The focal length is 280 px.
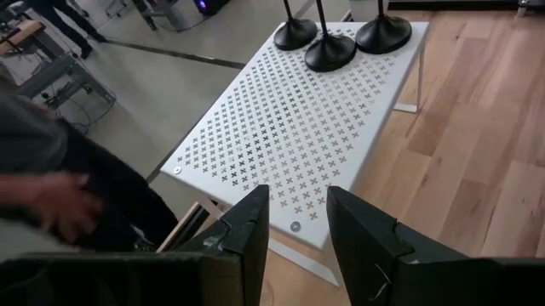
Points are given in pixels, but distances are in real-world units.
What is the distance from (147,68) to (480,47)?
3093 mm

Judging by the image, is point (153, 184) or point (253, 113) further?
point (153, 184)

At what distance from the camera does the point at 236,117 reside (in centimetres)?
36.5

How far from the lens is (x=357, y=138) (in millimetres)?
288

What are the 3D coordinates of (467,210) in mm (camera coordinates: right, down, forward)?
(249, 71, 352)

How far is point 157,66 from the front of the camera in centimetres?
290.1

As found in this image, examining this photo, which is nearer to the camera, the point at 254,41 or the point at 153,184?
the point at 153,184

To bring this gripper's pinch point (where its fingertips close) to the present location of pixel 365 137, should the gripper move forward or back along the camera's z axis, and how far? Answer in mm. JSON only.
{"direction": "forward", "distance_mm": 175}

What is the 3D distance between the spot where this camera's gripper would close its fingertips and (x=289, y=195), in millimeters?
164

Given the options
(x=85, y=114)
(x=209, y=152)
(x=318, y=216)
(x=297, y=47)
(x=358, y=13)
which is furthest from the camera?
(x=85, y=114)

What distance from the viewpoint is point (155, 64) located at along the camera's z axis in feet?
9.66

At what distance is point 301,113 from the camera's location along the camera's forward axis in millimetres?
334

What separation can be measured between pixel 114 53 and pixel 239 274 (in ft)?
14.01

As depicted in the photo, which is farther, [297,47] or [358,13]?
[358,13]

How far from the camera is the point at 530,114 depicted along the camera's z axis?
1.304ft

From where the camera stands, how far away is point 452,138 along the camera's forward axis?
41.8 centimetres

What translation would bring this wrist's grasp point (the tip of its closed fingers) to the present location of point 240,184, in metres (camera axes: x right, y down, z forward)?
(-0.047, 0.013, 0.190)

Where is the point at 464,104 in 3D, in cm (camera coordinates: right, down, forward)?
(30.9, -8.2, 44.4)

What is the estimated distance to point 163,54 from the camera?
9.957 ft

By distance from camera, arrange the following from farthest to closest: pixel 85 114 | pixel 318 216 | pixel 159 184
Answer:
pixel 85 114 → pixel 159 184 → pixel 318 216

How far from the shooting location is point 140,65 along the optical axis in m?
3.06

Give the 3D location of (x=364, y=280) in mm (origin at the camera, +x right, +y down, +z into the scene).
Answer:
(24, 33, 73)

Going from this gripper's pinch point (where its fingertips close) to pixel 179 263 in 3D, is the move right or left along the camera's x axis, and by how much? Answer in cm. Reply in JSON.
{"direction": "left", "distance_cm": 2.2}

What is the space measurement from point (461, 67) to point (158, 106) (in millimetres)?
2370

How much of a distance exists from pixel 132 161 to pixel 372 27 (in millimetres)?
2114

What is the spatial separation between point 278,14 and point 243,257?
3.01 m

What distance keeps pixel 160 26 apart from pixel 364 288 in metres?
4.16
